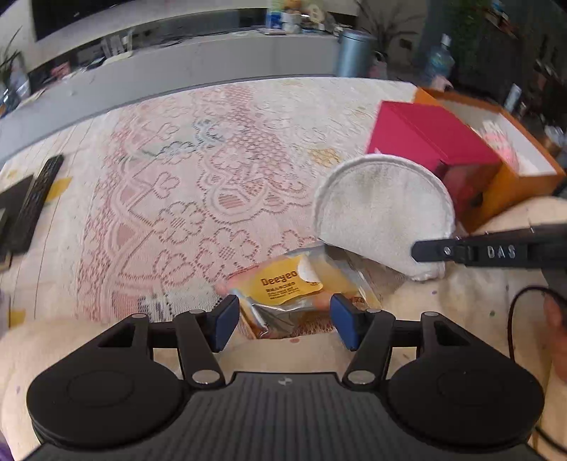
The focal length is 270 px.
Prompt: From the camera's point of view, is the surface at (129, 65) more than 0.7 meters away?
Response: yes

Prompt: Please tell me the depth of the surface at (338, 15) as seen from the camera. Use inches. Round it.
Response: Roughly 57 inches from the viewpoint.

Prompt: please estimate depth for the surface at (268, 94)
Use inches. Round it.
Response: Maybe 19 inches.

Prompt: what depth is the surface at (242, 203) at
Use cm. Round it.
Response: Close to 30 centimeters.

